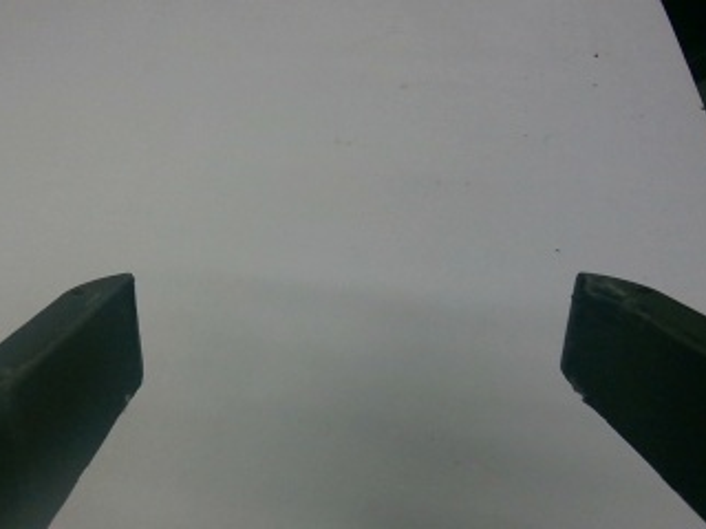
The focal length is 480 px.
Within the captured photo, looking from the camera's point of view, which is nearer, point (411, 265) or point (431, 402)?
point (431, 402)

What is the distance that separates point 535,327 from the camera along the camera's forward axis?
0.572ft

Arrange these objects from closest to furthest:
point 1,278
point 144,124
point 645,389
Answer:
1. point 645,389
2. point 1,278
3. point 144,124

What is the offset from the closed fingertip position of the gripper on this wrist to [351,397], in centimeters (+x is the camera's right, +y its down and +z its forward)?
(0.2, 3.8, 4.7)

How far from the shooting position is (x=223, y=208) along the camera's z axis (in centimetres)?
20.6

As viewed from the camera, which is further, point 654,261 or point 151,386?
point 654,261

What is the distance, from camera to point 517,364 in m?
0.167

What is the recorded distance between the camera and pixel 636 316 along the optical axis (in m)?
0.080

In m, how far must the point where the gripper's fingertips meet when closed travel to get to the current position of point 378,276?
0.074

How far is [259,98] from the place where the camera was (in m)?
0.245

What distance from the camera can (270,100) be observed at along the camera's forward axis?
0.801 ft

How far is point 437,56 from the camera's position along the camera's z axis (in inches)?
10.23

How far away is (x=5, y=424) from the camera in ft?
0.176

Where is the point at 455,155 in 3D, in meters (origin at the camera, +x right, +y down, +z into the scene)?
(0.045, -0.049, 0.220)

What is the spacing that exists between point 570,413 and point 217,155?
0.584ft

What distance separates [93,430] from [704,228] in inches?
8.65

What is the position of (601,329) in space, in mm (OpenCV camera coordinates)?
(43, 11, 87)

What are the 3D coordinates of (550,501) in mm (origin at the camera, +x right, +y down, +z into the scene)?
(57, 69, 144)

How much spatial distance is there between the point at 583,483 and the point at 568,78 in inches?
7.47

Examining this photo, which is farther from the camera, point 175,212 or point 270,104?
point 270,104

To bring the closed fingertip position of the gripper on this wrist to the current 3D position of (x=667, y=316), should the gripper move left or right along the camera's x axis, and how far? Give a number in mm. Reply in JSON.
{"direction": "right", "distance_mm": 51}

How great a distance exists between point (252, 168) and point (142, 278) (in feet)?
0.232

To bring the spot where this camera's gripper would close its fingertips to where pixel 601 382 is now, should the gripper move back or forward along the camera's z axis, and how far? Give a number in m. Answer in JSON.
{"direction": "back", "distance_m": 0.024}

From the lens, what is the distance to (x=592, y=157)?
21.8 cm

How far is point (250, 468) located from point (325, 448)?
2.4 cm

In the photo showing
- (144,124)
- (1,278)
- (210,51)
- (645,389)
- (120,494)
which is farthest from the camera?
(210,51)
